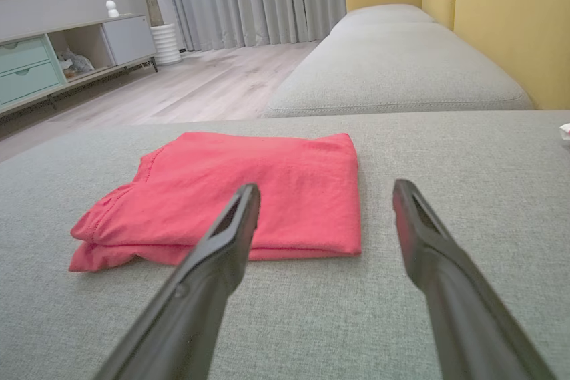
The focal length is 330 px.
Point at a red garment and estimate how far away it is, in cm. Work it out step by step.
Pixel: (150, 220)
Endpoints: (95, 204), (357, 188)
Span in pixels = √((357 - 95)² + (204 - 188)²) = 262 px
True span ≈ 20.7 cm
Depth = focal length × true span / span in pixels = 330 × 20.7 / 262 = 26.1 cm
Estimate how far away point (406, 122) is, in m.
0.424
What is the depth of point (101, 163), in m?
0.403
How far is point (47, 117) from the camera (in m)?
2.032
